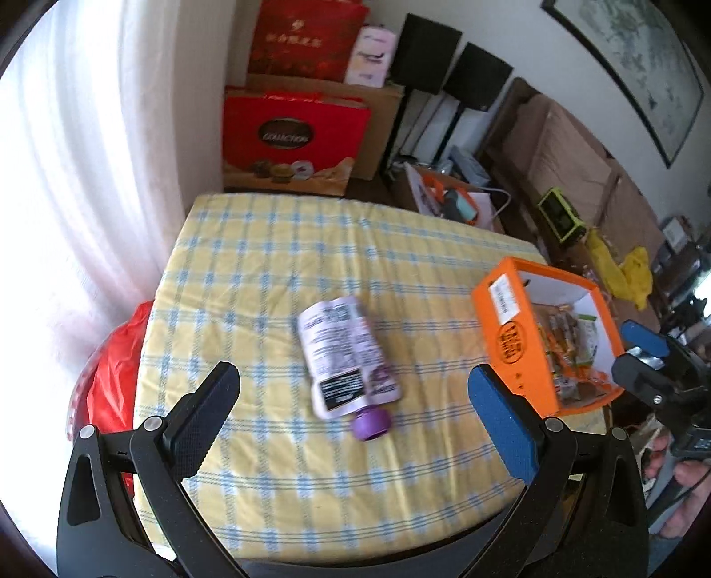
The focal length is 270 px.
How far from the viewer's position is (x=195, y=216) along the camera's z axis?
0.290m

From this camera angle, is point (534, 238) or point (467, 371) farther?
point (534, 238)

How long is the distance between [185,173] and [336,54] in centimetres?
43.5

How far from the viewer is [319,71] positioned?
0.469 meters

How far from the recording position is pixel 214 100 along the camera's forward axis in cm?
30.4

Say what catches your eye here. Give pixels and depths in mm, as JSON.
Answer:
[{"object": "purple-capped pouch", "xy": [344, 355], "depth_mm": 216}, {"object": "yellow checked tablecloth", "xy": [266, 248], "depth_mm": 287}, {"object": "purple cap", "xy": [372, 425], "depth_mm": 184}]

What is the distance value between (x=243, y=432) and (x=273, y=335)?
8.9 cm

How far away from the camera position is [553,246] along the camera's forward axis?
565 mm

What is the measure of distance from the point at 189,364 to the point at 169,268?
0.365 ft

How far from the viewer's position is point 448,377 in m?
0.251

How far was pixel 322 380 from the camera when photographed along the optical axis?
206mm

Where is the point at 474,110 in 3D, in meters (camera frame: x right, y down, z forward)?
(0.503, -0.730, 0.884)

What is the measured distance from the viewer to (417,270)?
32.4 centimetres

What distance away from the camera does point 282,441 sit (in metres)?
0.183

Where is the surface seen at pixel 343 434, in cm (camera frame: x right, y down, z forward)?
(-0.8, 11.8, 19.7)

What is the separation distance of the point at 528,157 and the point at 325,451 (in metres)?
1.106

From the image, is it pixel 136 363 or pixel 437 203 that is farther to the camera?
pixel 437 203

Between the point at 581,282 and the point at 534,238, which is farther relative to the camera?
the point at 534,238
